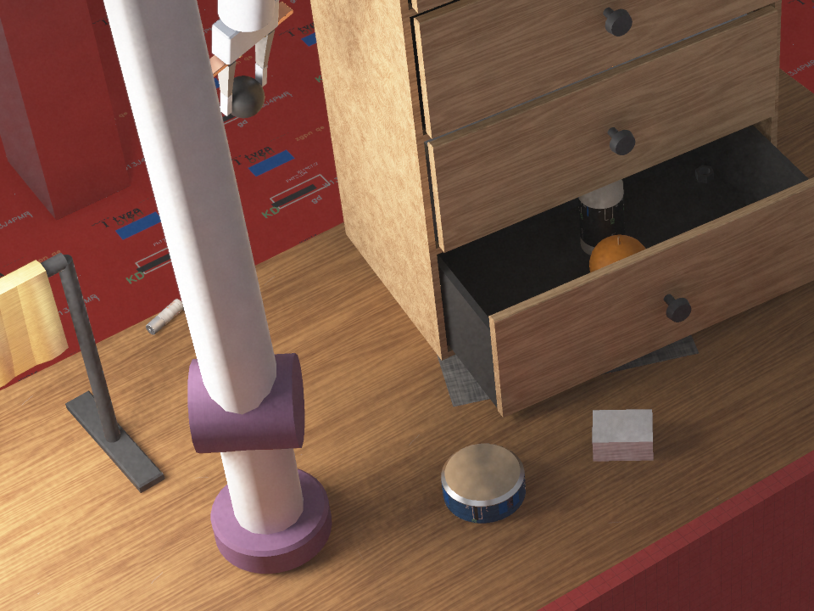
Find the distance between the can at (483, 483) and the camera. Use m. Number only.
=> 2.19
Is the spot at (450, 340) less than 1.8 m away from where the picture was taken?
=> no
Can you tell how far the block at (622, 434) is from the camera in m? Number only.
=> 2.23
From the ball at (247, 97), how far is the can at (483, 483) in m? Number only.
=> 0.46
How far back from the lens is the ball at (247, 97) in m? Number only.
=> 2.16
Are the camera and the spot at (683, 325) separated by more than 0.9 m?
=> yes
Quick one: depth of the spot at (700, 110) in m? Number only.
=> 2.30
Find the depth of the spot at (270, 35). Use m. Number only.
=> 2.12
